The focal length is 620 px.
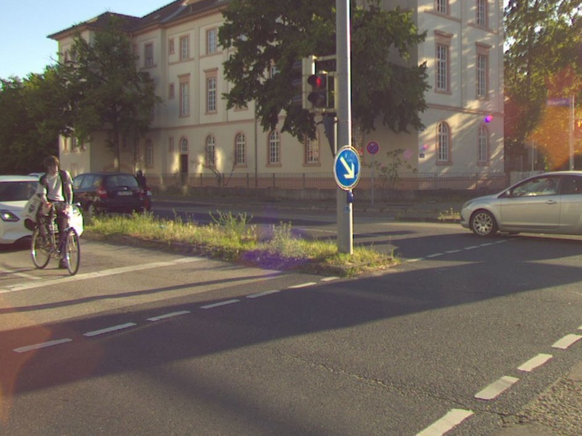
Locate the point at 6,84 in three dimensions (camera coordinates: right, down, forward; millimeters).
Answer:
(-31632, -14602, 71029)

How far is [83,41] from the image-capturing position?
4978 centimetres

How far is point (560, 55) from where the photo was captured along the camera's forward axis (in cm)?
3935

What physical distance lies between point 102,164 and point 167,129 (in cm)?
620

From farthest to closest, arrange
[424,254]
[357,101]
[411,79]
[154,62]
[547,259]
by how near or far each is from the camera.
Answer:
[154,62] → [357,101] → [411,79] → [424,254] → [547,259]

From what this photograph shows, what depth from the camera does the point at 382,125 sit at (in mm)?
32564

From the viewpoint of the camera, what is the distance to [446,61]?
32.6 m

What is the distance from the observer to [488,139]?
35.5 m

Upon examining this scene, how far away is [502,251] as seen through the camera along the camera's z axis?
1090 cm

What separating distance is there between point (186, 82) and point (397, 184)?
21615 millimetres

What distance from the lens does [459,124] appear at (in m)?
33.4

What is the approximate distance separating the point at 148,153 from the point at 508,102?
93.5 feet

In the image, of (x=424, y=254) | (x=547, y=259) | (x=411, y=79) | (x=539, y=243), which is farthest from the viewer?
(x=411, y=79)

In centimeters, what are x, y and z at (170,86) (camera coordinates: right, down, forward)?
(-931, -1000, 4844)

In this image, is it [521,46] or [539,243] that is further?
[521,46]

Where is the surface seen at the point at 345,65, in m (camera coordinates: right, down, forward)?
(2.37, -6.38, 26.02)

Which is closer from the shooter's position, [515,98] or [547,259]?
[547,259]

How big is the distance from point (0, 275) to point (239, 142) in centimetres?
3343

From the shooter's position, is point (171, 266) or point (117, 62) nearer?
point (171, 266)

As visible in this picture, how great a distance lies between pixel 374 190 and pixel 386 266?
24064 mm

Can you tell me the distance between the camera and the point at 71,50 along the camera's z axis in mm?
51500

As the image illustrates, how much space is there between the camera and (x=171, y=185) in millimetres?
41033

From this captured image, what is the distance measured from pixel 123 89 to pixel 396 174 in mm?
28446
